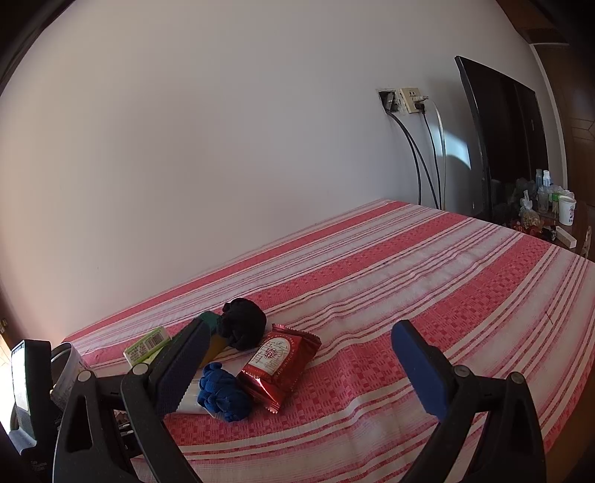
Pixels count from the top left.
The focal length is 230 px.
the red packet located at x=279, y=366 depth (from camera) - 16.0cm
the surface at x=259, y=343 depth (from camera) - 22.0cm
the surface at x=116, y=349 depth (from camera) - 29.3cm
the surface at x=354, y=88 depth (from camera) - 47.3cm
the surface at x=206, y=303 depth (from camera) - 35.7cm
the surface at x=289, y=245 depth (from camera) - 48.6cm
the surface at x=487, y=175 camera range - 46.0cm
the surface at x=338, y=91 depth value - 46.6cm
